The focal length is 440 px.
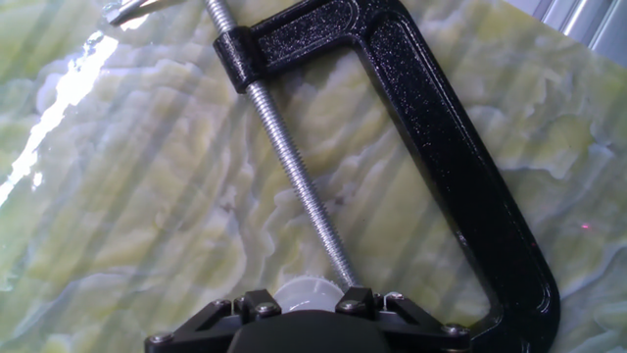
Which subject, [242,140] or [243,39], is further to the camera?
[242,140]

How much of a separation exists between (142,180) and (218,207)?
58 millimetres

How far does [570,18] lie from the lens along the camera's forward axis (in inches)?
12.76

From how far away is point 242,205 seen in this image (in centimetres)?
31.7

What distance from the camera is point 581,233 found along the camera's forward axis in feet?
1.030

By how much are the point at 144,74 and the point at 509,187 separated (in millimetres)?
276

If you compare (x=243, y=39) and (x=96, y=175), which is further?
(x=96, y=175)

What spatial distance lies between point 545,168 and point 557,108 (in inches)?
1.75

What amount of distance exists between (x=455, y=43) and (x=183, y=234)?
0.787 ft

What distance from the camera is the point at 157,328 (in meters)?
0.313

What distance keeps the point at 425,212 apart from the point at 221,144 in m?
0.155

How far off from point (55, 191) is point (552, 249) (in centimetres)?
35.6

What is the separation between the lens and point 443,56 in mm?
323

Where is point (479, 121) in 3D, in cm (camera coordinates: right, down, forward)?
(11.7, -3.7, 31.9)

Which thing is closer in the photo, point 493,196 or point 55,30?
point 493,196

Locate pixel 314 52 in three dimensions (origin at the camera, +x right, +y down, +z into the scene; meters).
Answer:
(-0.001, -0.084, 0.311)

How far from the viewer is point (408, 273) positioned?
31.4cm

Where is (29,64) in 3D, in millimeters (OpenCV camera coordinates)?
(-210, -79, 325)

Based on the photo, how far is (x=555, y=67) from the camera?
32.2 centimetres

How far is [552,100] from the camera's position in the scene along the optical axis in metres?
0.320

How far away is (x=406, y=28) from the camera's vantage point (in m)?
0.312
